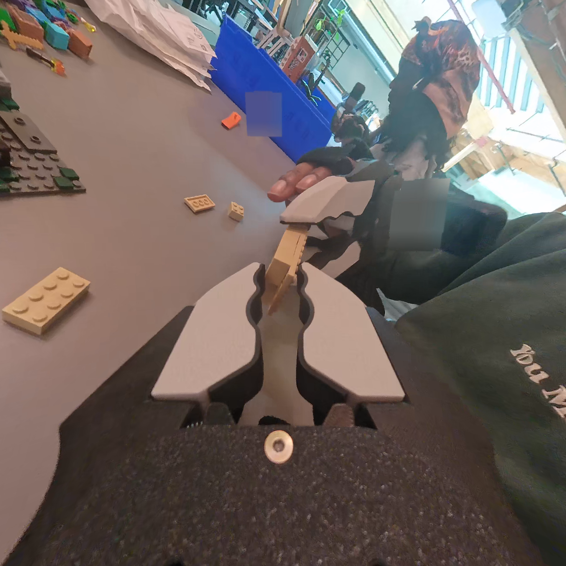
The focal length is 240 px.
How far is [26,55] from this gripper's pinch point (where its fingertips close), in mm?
297

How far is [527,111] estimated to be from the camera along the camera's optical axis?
4.153 meters

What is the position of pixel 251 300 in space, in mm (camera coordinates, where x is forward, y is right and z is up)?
(97, -13, -7)

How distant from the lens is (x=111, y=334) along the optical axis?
5.42 inches

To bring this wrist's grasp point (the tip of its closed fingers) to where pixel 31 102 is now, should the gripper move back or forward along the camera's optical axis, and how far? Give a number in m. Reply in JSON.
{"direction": "forward", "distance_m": 0.041}

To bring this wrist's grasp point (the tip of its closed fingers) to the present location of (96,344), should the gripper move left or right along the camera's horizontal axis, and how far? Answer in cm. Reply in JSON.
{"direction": "left", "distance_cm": 10.1}

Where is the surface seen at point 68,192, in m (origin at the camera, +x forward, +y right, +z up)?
(0.166, -0.149, 0.063)

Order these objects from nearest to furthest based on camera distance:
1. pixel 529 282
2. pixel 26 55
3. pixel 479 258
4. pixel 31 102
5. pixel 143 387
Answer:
pixel 143 387
pixel 31 102
pixel 26 55
pixel 529 282
pixel 479 258

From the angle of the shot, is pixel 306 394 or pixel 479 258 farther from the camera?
pixel 479 258

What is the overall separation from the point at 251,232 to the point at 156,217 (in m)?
0.110

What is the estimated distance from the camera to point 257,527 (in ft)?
0.128

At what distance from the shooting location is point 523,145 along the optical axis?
4.432 metres

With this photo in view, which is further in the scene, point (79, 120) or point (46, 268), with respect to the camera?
point (79, 120)

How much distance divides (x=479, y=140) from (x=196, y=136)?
679.1 centimetres

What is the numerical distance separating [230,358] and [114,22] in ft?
1.556

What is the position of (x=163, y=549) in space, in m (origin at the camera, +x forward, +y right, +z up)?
(0.037, -0.019, -0.041)

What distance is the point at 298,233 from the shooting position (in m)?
0.150

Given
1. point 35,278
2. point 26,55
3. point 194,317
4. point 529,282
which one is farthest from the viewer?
point 529,282

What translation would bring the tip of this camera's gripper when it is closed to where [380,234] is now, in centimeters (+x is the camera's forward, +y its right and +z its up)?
(8.4, 9.5, 3.7)

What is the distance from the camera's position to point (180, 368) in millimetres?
69

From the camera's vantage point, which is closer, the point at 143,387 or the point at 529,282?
the point at 143,387

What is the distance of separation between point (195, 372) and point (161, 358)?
0.49 inches

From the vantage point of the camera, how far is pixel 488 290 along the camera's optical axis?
10.78 inches

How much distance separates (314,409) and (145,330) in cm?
14.7

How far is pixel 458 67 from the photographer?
0.539 meters

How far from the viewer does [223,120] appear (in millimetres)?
406

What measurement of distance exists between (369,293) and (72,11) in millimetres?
525
